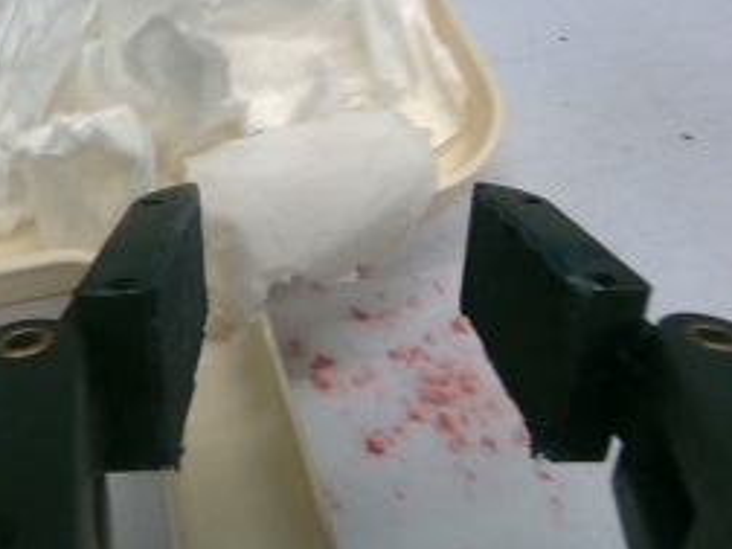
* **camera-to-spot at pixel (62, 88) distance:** 140 mm
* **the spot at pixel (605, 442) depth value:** 86 mm
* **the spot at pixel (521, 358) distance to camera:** 92 mm
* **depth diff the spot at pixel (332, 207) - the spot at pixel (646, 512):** 61 mm
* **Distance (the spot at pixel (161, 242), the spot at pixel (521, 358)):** 54 mm
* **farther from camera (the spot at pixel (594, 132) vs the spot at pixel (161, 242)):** the spot at pixel (594, 132)
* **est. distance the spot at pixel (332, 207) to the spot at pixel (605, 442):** 72 mm
